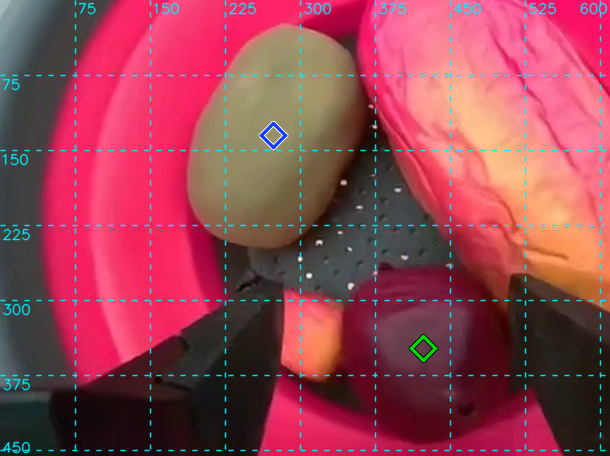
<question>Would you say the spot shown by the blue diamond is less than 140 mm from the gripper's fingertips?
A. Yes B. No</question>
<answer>A</answer>
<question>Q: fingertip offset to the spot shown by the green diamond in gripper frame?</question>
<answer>Right by 7 mm, down by 14 mm, back by 4 mm.</answer>
